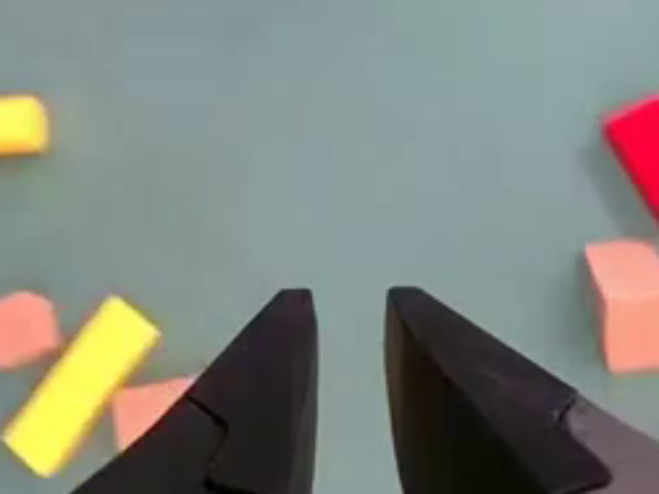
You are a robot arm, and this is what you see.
Which of point (628, 9) and point (463, 324) is the camera farther from?
Point (628, 9).

Is point (526, 405) further away from the camera than point (613, 316)? True or false?
False.

Is the gap between the camera and point (557, 95) smaller than 80 centimeters? True or false?
True.

Let me know whether point (248, 229) is farther from the camera than 100 centimeters. True or false?
False.

